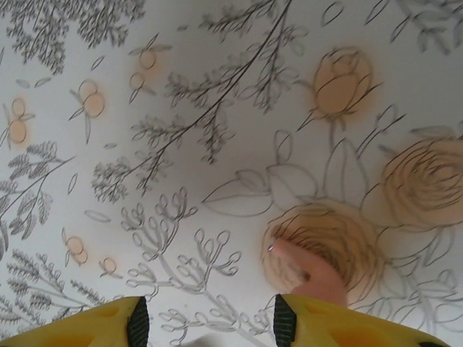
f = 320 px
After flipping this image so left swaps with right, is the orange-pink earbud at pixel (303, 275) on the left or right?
Left.
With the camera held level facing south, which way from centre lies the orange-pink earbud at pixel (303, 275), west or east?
West.
